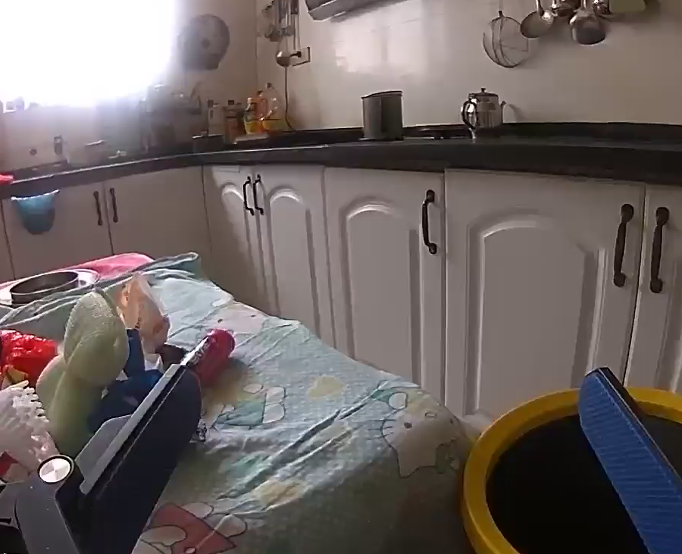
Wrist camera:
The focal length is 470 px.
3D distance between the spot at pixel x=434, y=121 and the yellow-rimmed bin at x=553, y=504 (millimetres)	1374
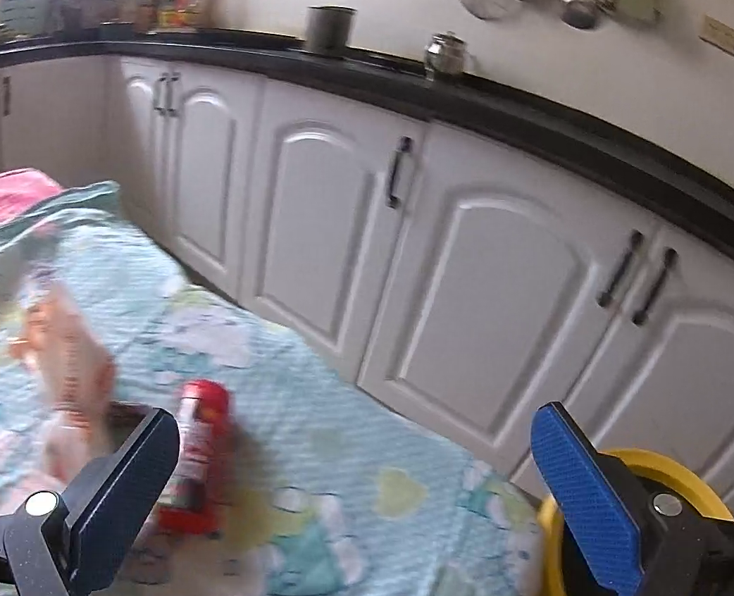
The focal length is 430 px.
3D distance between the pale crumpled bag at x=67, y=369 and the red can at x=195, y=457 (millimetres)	84
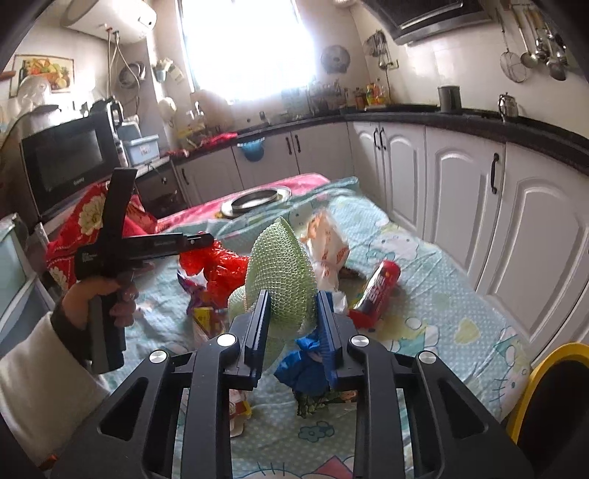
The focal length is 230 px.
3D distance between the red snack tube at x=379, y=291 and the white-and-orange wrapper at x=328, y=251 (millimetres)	80
